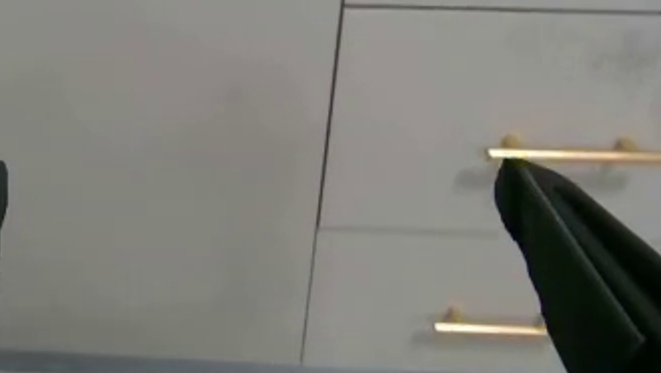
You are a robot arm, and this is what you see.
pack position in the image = not in frame
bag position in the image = bag not visible
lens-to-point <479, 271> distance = 64.4 cm
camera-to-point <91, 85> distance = 50.1 cm
